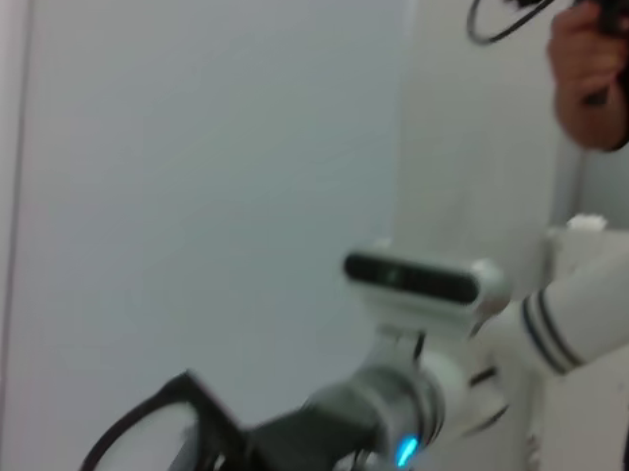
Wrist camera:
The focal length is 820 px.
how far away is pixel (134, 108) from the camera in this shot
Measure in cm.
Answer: 88.0 cm
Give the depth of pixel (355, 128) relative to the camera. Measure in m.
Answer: 0.842 m
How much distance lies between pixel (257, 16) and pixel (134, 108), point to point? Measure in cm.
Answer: 16.1 cm
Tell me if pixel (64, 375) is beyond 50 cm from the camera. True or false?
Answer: True
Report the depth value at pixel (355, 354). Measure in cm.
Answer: 82.1 cm
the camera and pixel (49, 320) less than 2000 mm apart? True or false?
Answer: True
